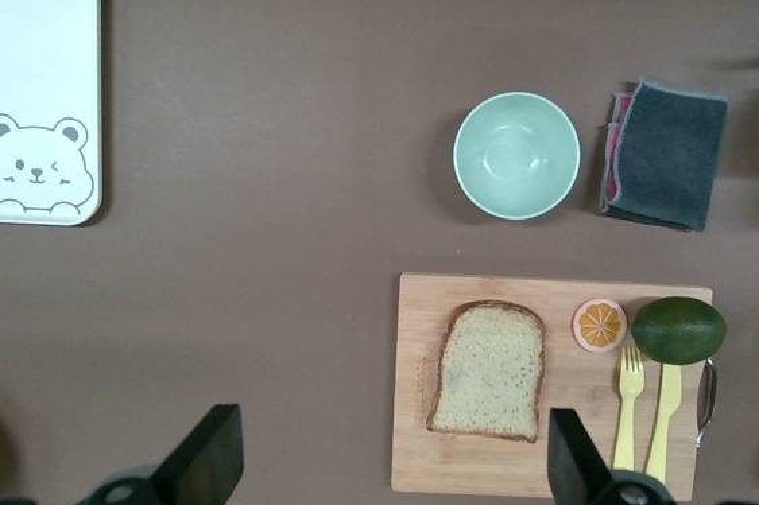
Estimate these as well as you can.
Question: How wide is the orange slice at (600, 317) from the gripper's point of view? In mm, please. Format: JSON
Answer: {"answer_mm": 56}

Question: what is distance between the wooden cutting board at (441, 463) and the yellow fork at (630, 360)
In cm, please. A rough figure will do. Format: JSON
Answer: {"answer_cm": 23}

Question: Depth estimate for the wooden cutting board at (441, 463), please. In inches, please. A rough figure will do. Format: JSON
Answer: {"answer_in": 22}

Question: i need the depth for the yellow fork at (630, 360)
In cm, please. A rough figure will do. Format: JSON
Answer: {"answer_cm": 54}

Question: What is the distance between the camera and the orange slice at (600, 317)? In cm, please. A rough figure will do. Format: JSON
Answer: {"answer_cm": 54}

